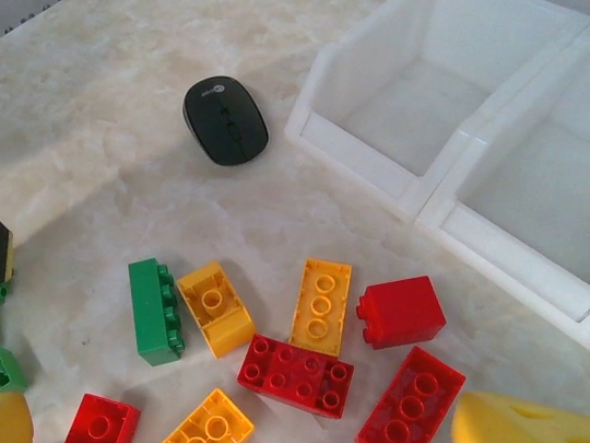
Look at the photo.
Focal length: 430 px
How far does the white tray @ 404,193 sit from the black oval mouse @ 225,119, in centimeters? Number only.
15.5
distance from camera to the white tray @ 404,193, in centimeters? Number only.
28.0
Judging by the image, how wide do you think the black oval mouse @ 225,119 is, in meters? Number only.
0.060
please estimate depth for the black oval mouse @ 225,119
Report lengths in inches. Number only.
13.8
